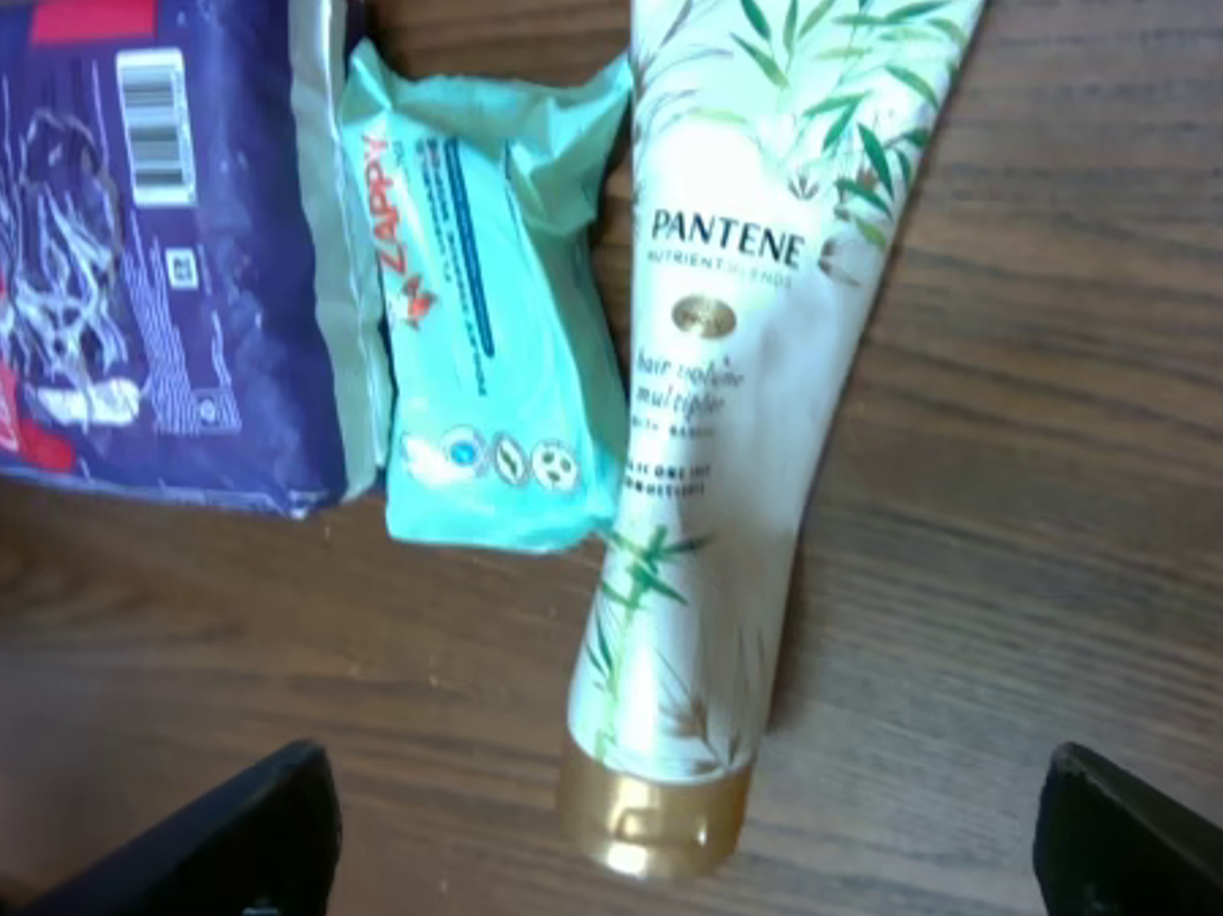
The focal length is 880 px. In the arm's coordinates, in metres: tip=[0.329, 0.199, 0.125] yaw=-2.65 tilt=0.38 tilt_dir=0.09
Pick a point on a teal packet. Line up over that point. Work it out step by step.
Teal packet: pixel (476, 150)
Going straight down, the gripper lands at: (873, 466)
Gap right in the picture ≈ -0.086 m
Gap up in the picture ≈ 0.073 m
Picture right, in the arm's axes = (cos(yaw), sin(yaw)) = (cos(-2.65), sin(-2.65)) = (-0.882, -0.472)
Picture up, in the arm's axes = (-sin(yaw), cos(yaw)) = (0.472, -0.882)
Move = gap right × picture right + gap up × picture up = -0.086 × (-0.882, -0.472) + 0.073 × (0.472, -0.882) = (0.110, -0.024) m
New position = tip + move = (0.329, 0.199) + (0.110, -0.024) = (0.439, 0.175) m
Distance to move = √(0.110² + (-0.024)²) = 0.113 m
Already lined up (within 0.02 m)? 0.113 ≥ 0.02, so no
